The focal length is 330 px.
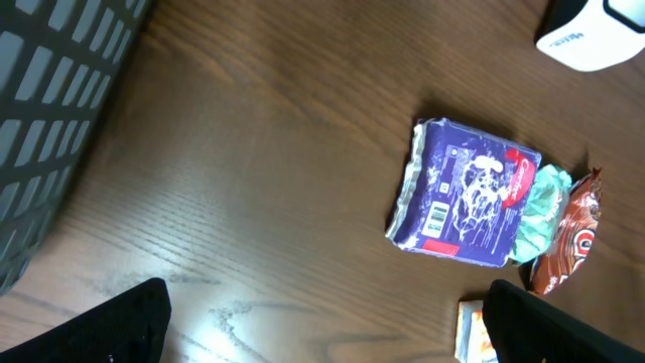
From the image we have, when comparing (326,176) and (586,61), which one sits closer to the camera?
(326,176)

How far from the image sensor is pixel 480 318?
369mm

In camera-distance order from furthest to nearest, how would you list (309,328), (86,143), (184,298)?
1. (309,328)
2. (184,298)
3. (86,143)

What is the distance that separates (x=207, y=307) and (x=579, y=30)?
0.46m

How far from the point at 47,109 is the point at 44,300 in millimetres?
189

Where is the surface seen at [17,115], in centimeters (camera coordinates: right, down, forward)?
(-17.6, -3.8, 18.6)

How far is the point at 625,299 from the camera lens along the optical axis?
449mm

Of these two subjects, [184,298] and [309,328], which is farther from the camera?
[309,328]

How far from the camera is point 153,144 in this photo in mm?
294

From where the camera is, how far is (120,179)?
0.29 metres

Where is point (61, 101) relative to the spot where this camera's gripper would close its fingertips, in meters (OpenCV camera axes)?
(-0.179, -0.089, 0.126)

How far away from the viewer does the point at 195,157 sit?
0.30m

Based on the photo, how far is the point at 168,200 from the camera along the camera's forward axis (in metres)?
0.30

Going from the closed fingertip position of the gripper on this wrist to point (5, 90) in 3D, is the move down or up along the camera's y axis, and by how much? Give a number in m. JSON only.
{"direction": "up", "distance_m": 0.082}

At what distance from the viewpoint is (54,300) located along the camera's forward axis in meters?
0.29

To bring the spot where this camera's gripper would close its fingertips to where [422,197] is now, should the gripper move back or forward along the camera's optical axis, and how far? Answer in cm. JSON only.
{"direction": "forward", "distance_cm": 20.7}

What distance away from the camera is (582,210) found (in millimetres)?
376

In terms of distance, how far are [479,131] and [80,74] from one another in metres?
0.33

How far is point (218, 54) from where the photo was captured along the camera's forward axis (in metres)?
0.30

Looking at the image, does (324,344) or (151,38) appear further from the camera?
(324,344)

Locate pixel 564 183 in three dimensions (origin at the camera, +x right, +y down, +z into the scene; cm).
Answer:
(26.5, 0.1, 35.9)

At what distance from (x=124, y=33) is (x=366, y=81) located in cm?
21.6

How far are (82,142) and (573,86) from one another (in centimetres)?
52.0

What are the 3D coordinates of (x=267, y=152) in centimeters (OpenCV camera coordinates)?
(-5.6, -2.9, 31.8)

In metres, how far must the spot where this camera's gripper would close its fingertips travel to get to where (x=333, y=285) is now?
0.27

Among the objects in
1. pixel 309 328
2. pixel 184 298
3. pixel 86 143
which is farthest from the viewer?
pixel 309 328

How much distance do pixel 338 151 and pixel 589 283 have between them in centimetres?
38.9
